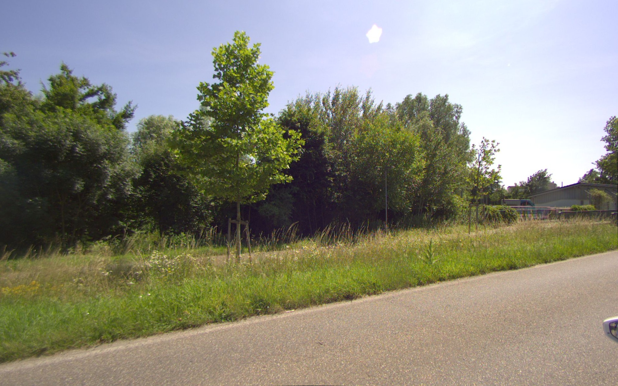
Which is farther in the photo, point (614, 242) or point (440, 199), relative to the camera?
point (440, 199)

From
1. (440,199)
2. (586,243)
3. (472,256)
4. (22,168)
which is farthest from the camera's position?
(440,199)

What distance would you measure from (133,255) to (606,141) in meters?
44.0

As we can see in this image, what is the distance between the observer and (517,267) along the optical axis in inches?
276

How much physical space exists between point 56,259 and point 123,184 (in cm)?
470

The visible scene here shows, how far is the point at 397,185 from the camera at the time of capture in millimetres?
23632

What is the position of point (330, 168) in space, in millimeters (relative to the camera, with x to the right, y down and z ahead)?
(1273, -1730, 21085)

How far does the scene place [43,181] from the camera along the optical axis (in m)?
15.7

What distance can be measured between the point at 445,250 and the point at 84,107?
21561 millimetres

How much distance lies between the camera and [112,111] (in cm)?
2026

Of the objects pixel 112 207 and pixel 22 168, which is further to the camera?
pixel 112 207

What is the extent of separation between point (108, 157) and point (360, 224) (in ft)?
48.8

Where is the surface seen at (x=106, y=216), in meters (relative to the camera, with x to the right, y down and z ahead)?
(-11.38, 1.13, 17.60)

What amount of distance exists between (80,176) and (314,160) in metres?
12.7

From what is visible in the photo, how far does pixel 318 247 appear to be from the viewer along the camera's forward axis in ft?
23.8

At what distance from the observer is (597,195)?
1504 inches

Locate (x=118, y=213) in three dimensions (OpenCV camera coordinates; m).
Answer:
(-13.27, 1.21, 21.81)

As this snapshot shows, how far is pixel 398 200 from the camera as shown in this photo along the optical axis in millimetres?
22708

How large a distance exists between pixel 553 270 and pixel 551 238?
5.13m

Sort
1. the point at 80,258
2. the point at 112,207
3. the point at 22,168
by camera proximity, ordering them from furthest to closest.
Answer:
1. the point at 112,207
2. the point at 22,168
3. the point at 80,258

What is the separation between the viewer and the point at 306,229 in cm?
2364

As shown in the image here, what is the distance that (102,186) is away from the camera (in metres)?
18.0

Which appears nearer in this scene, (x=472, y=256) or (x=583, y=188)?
(x=472, y=256)
